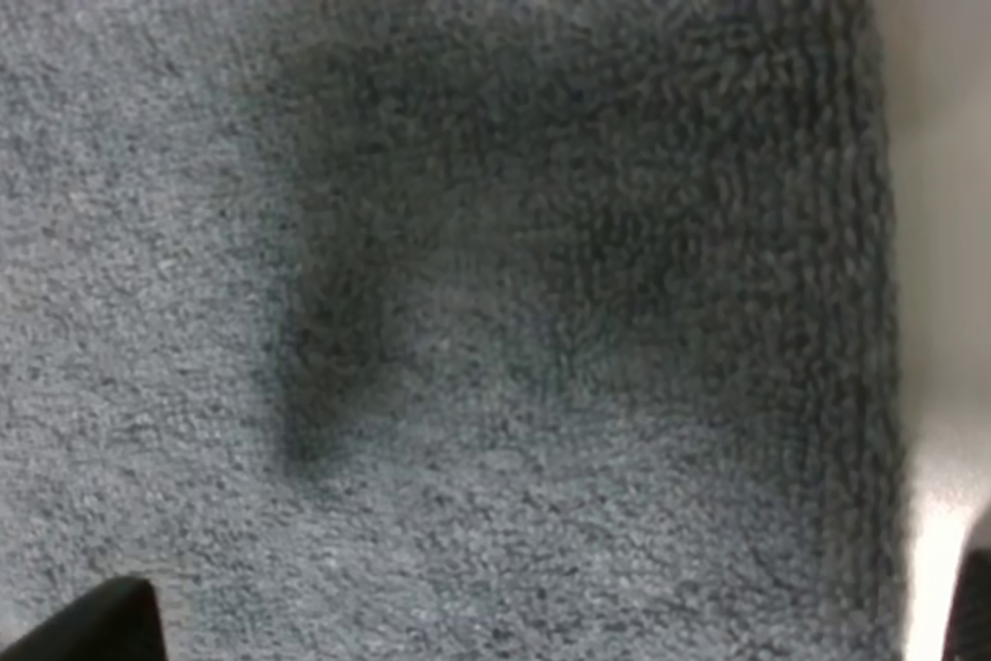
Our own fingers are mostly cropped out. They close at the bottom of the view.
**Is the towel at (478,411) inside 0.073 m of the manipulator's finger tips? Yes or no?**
yes

